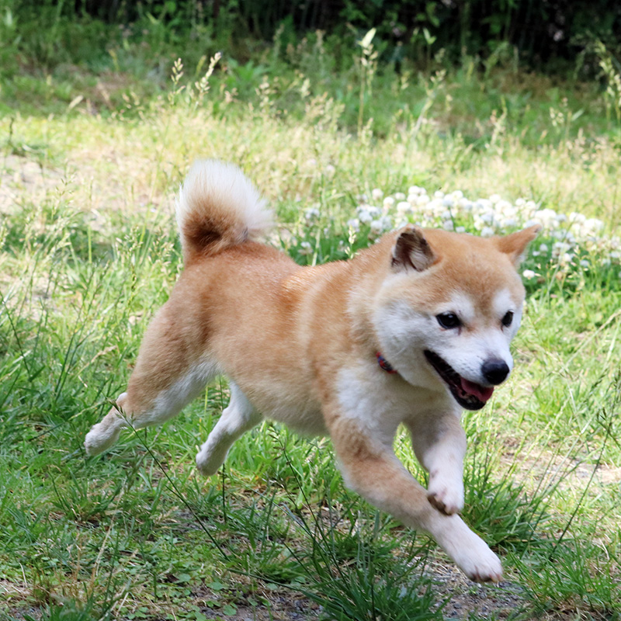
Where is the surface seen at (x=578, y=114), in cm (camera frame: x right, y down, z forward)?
(242, -177, 1454)

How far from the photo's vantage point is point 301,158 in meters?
11.7

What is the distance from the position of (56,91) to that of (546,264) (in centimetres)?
715

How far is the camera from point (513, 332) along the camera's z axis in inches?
185

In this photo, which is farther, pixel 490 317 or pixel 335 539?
pixel 335 539

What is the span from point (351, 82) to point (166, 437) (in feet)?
38.3

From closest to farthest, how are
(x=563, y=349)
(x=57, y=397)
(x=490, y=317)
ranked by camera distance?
(x=490, y=317) < (x=57, y=397) < (x=563, y=349)

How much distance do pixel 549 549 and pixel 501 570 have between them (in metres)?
1.53

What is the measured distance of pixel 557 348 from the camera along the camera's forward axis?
27.9 ft

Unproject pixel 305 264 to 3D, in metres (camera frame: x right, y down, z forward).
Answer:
(-0.03, -0.26, 9.15)

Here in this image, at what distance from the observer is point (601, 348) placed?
8.32 metres

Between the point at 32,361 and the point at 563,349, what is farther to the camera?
the point at 563,349

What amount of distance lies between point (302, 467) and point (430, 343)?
6.06ft

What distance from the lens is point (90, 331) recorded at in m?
7.37

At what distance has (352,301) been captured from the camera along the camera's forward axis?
484 centimetres

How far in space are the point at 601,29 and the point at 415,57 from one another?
2416mm

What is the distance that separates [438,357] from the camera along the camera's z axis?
4.46 metres

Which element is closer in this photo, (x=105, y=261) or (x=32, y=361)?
(x=32, y=361)

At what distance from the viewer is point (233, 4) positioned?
64.1 ft

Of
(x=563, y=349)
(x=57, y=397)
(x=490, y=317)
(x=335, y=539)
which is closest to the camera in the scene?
(x=490, y=317)

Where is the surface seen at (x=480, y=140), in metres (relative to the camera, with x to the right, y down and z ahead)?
(1.57, -1.57, 14.93)

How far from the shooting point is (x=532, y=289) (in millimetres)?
9547

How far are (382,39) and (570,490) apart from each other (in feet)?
51.5
